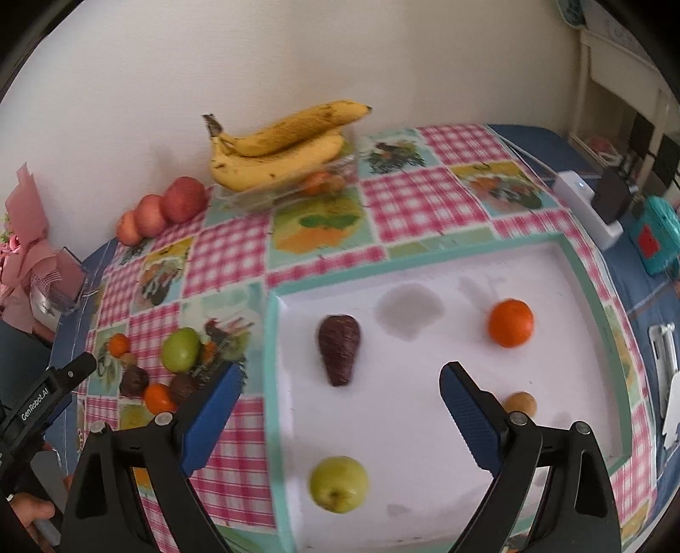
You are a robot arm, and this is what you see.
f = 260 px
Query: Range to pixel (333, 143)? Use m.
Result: 0.278 m
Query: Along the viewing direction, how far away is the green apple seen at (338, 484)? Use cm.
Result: 12.1 cm
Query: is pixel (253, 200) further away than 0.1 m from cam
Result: Yes
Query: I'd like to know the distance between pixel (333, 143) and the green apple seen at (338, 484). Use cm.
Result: 32.9 cm
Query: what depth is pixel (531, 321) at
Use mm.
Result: 157 mm
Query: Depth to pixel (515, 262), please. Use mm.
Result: 211 mm
